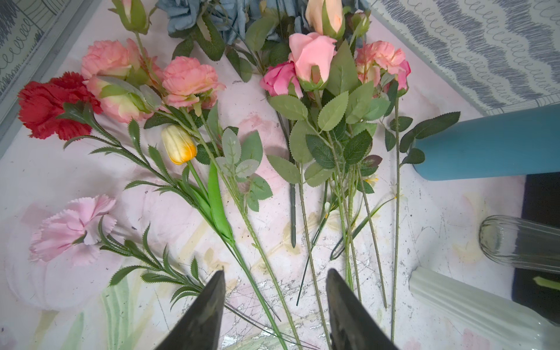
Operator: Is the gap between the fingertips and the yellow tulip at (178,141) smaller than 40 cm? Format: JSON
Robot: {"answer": true}
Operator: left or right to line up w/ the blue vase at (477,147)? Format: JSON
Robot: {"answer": "right"}
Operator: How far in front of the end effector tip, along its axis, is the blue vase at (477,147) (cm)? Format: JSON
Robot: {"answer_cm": 21.3}
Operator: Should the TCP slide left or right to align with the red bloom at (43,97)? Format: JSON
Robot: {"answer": "left"}
